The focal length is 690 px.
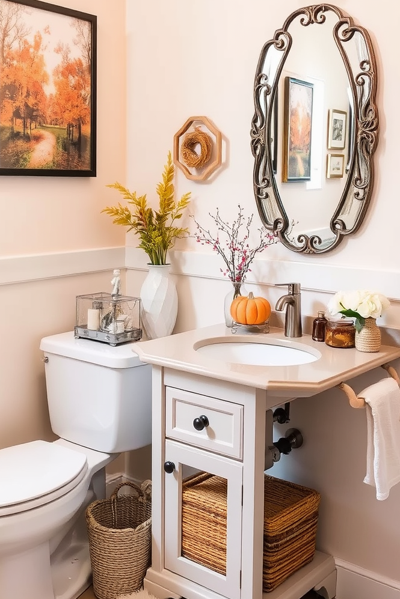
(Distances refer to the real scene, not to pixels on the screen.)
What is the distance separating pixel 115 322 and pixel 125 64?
1075 mm

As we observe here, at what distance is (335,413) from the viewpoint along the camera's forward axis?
2258 mm

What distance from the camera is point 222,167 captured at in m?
2.47

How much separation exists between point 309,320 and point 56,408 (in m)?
0.93

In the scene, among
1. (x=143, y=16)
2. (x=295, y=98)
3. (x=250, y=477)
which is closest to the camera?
(x=250, y=477)

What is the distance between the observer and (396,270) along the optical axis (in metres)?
2.08

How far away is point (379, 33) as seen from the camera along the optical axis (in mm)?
2034

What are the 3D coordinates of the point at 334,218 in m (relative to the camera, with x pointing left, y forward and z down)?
(-0.42, 2.18, -0.26)

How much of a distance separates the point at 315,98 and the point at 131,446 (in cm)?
130

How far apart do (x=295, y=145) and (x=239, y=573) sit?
1.31 metres

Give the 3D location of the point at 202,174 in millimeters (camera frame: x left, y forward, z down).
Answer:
(-9, 2506, -455)

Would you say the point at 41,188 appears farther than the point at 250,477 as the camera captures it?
Yes

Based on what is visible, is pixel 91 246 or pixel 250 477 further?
pixel 91 246

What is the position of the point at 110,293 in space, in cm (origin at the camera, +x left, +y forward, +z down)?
(35, 270, -2)

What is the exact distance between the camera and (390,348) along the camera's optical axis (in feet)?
6.87

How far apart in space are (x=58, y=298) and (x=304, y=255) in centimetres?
94

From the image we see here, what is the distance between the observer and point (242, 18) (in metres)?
2.34

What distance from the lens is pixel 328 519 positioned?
2.32 metres

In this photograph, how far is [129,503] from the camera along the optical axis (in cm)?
243

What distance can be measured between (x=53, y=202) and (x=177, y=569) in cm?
133

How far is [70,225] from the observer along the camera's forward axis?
261 centimetres

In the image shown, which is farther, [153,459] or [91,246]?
[91,246]

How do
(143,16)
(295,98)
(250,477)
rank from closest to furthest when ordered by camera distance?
1. (250,477)
2. (295,98)
3. (143,16)
